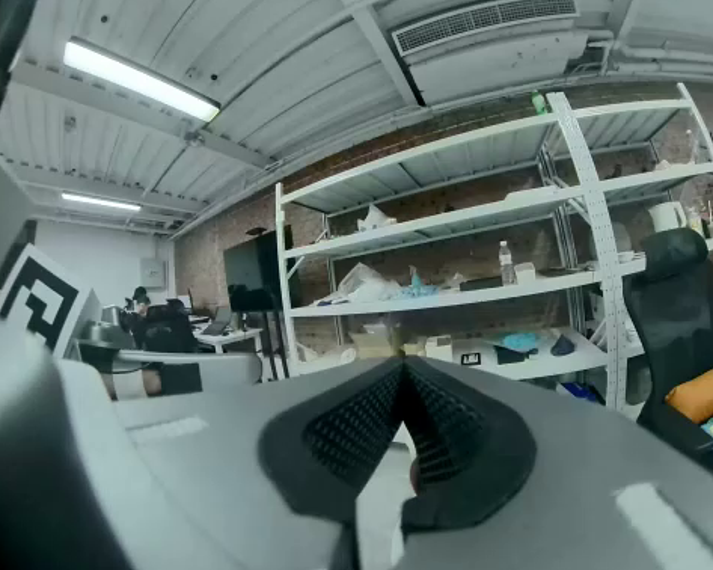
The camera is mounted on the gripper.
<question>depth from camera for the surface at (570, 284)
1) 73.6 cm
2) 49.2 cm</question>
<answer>1)</answer>
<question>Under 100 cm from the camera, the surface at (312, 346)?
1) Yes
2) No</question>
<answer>2)</answer>
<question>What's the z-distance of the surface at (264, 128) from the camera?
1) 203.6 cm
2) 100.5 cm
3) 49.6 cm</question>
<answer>1)</answer>
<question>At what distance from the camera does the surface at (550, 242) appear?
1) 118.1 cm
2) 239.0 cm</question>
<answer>1)</answer>
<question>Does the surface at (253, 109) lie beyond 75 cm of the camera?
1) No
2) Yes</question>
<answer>2)</answer>
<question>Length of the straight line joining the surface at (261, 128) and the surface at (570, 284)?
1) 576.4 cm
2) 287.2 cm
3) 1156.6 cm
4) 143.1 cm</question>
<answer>2)</answer>
